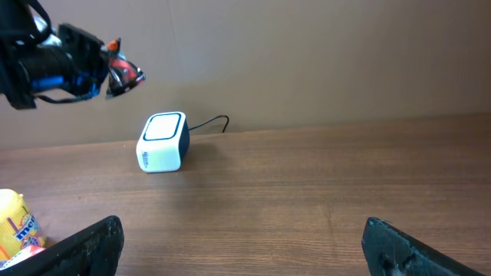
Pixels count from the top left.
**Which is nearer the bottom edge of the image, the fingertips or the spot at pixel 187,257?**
The spot at pixel 187,257

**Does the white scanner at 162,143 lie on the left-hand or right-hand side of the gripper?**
Left

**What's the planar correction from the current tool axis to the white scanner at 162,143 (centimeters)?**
Left: 16.2 centimeters, then down: 14.4 centimeters

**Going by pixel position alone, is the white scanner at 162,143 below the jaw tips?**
No

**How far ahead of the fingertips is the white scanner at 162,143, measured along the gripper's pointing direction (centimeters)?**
36.7 centimeters

